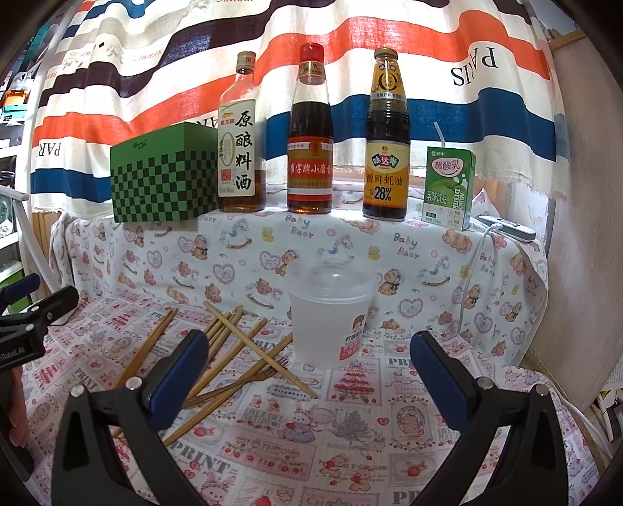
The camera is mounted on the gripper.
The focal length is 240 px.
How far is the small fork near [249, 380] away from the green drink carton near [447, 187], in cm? That's roughly 33 cm.
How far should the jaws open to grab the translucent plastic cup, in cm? It's about 8 cm across.
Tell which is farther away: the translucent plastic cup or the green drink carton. Looks like the green drink carton.
